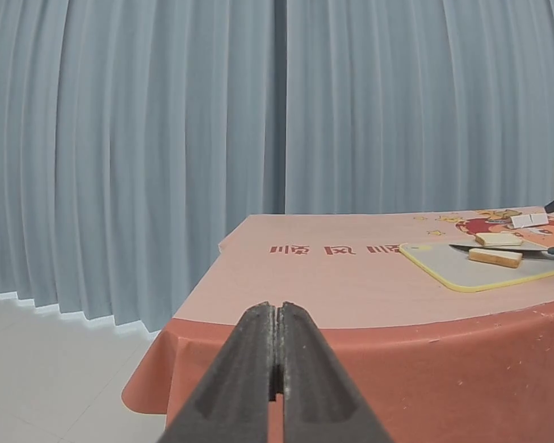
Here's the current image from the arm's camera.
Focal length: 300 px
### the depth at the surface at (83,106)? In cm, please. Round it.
approx. 123cm

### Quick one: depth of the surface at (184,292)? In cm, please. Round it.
approx. 140cm

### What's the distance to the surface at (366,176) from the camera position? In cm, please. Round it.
approx. 128cm

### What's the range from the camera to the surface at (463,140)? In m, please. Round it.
approx. 1.21m

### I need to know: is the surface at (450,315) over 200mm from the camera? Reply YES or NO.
YES

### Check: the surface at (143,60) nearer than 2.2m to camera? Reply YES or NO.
YES

